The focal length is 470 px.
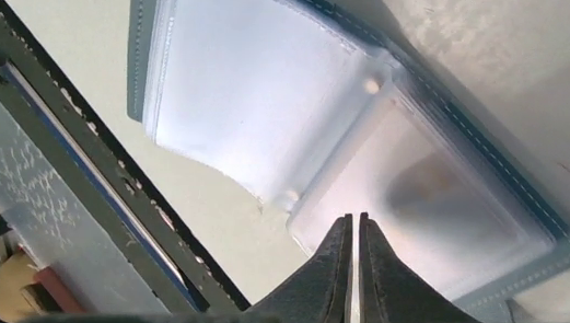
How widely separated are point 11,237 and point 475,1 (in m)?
0.825

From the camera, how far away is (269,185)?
19.5cm

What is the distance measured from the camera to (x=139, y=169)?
0.319m

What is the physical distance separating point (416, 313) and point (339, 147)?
3.43 inches

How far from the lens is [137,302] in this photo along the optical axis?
47.6 centimetres

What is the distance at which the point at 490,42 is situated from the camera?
0.114m

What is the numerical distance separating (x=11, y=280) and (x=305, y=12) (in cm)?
83.4

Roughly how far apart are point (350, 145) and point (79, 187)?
1.043 ft

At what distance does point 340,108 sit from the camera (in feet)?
0.486

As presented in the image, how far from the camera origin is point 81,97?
0.327m

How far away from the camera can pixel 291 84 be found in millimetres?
150

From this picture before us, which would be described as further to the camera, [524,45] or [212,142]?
[212,142]

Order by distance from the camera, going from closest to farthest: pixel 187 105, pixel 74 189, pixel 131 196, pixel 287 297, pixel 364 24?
pixel 287 297 < pixel 364 24 < pixel 187 105 < pixel 131 196 < pixel 74 189

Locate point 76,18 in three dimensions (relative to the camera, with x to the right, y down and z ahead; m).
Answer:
(-0.110, -0.076, 0.273)

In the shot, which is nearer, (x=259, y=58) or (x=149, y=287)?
(x=259, y=58)

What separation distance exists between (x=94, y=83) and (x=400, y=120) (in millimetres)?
223

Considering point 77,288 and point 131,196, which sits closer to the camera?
point 131,196

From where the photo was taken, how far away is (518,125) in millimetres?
119

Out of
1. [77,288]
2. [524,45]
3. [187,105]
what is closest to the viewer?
[524,45]

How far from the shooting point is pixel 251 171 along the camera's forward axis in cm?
19.3

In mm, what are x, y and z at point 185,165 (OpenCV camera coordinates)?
(-53, 3, 270)

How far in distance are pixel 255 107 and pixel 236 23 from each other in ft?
0.105

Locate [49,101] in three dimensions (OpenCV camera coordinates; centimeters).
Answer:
(-16.4, -4.2, 36.4)
